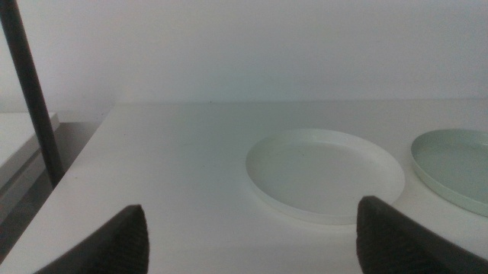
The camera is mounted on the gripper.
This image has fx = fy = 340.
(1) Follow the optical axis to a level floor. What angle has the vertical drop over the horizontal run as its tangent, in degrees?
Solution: 28°
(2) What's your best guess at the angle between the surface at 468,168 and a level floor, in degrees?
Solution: 1°
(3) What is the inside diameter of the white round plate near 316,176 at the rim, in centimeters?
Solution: 17 cm
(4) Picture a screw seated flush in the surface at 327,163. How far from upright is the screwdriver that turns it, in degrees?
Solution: 0°
